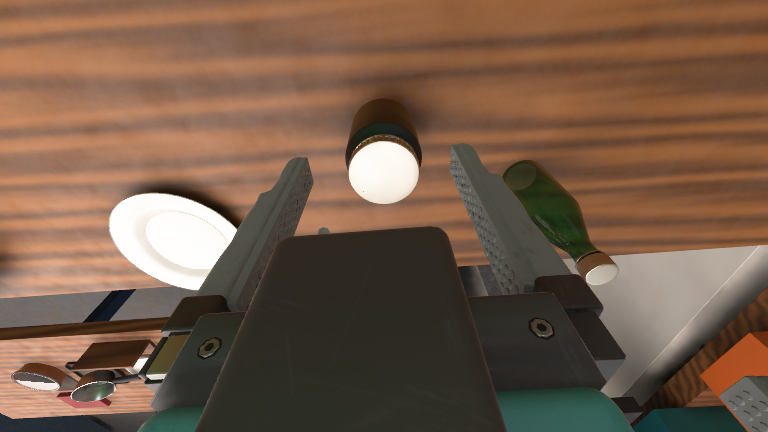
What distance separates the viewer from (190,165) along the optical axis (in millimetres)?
381

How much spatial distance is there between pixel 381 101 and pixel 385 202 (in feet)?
0.399

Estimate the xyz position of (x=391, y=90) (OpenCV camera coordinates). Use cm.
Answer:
(0.9, -14.4, 32.9)

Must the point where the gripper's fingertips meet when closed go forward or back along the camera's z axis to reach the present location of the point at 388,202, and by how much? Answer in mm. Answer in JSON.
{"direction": "forward", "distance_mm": 110}

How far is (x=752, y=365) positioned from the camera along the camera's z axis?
63.2 cm

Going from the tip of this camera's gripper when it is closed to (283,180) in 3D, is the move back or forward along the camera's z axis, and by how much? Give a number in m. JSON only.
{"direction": "back", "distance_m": 0.026}

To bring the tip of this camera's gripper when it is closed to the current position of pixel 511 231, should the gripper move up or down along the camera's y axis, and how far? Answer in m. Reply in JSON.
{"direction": "down", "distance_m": 0.035}

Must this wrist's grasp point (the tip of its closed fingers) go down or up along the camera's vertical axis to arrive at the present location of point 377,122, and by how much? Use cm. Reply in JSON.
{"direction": "up", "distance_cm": 5.5}

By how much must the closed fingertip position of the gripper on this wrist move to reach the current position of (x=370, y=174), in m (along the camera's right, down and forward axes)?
(-0.010, -0.007, 0.092)

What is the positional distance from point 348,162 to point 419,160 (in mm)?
69

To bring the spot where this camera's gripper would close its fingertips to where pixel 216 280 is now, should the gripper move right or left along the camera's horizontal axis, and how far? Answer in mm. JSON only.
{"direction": "left", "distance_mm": 49}

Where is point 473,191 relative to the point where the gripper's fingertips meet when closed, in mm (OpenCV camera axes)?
(40, 20, -44)

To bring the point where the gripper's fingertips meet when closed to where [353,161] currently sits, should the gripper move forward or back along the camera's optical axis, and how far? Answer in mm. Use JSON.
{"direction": "forward", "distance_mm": 85}

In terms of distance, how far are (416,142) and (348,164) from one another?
0.225ft

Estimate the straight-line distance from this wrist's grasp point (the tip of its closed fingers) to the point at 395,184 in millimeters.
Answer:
99

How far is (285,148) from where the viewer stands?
36.9cm

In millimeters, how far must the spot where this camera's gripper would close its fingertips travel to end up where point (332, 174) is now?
237

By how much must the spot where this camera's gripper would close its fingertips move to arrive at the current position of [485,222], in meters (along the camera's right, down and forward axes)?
(0.040, 0.032, -0.059)

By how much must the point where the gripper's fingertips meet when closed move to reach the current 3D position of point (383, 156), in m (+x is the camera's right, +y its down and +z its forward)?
(0.002, -0.021, 0.082)

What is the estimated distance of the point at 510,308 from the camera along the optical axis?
0.200 ft
